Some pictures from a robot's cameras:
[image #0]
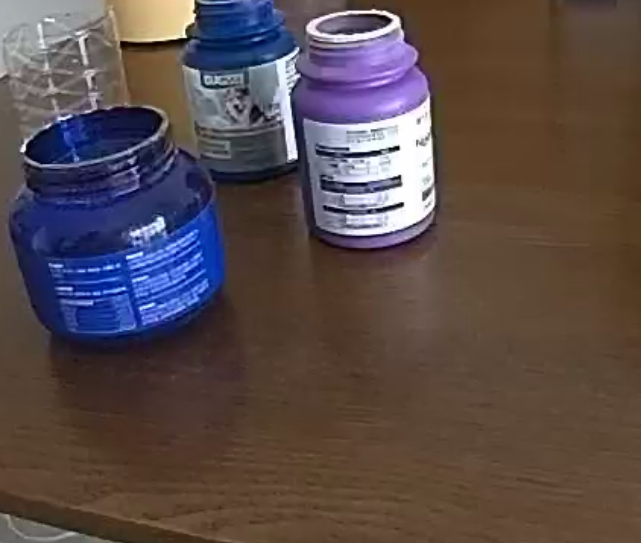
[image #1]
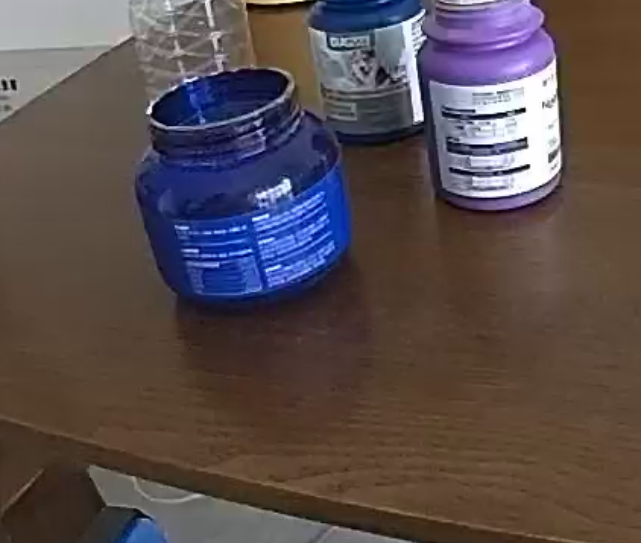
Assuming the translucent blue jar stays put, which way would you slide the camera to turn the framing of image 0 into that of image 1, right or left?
left
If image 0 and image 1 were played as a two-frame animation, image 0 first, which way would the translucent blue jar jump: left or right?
right
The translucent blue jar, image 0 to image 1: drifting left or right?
right
